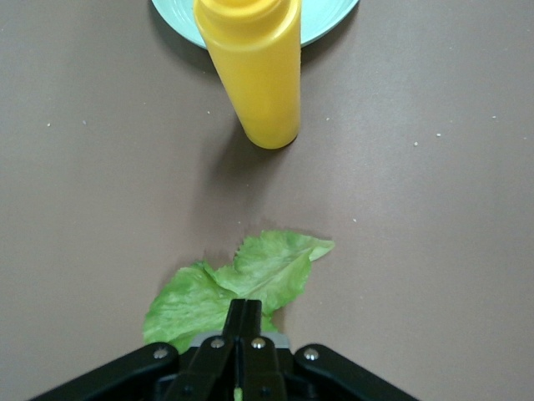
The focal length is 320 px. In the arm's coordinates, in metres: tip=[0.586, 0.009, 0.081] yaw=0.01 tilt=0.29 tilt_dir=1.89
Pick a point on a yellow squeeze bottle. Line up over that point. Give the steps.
Yellow squeeze bottle: at (251, 37)
Where the gripper would land: (264, 297)
Offset right in the image: about 0.011 m (as if seen from straight overhead; perspective puts the point's pixel left of the landing spot)
Offset up in the image: about 0.117 m
Image right, in the arm's axes = (cos(yaw), sin(yaw)) = (cos(0.01), sin(0.01)) = (1.000, 0.010)
Image up, in the arm's axes = (-sin(yaw), cos(yaw)) = (-0.010, 1.000)
Move = offset right * image right + offset up * image up = 0.011 * (1.000, 0.010) + 0.117 * (-0.010, 1.000) = (0.010, 0.117) m
Target = tip + move = (0.586, 0.009) + (0.010, 0.117) = (0.596, 0.126) m
Distance to move = sqrt(0.010^2 + 0.117^2) = 0.117 m
Lined up before the move (within 0.02 m)? 0.117 >= 0.02, so no
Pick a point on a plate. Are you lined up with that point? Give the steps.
Plate: at (321, 14)
Where the gripper would land: (264, 297)
Offset right in the image: about 0.053 m
Offset up in the image: about 0.237 m
Image right, in the arm's axes = (cos(yaw), sin(yaw)) = (cos(0.01), sin(0.01)) = (1.000, 0.010)
Image up, in the arm's axes = (-sin(yaw), cos(yaw)) = (-0.010, 1.000)
Move = offset right * image right + offset up * image up = 0.053 * (1.000, 0.010) + 0.237 * (-0.010, 1.000) = (0.051, 0.238) m
Target = tip + move = (0.586, 0.009) + (0.051, 0.238) = (0.637, 0.247) m
Distance to move = sqrt(0.051^2 + 0.238^2) = 0.243 m
Lined up (within 0.02 m)? 0.243 >= 0.02, so no
